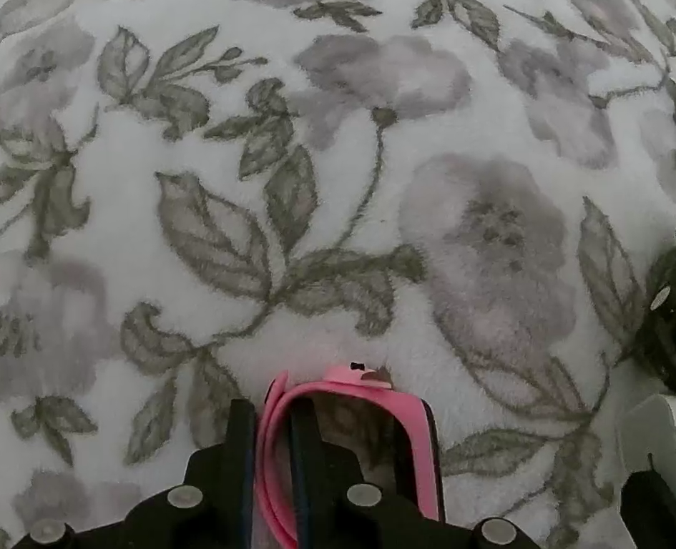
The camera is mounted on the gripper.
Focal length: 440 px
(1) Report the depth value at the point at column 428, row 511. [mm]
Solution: 100mm
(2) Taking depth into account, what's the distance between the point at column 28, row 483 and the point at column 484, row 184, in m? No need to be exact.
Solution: 0.19m
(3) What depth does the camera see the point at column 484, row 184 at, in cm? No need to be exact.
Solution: 15cm
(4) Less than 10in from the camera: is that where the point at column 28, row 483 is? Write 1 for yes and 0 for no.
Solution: 1
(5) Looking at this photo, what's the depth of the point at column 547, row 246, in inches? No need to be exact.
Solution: 6in
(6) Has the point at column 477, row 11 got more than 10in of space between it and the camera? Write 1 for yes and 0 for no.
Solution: 0
